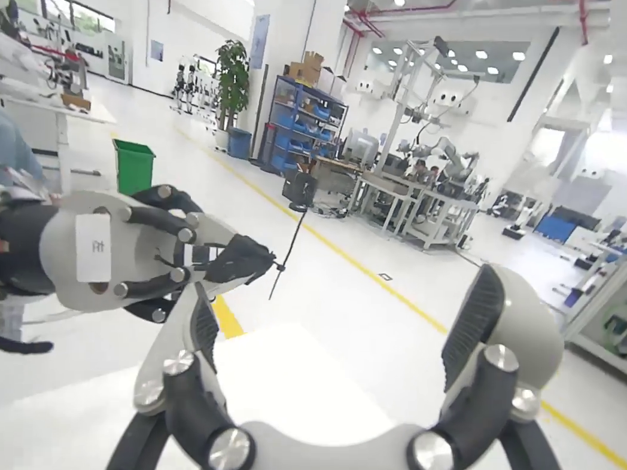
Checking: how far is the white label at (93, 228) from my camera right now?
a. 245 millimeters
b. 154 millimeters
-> b.
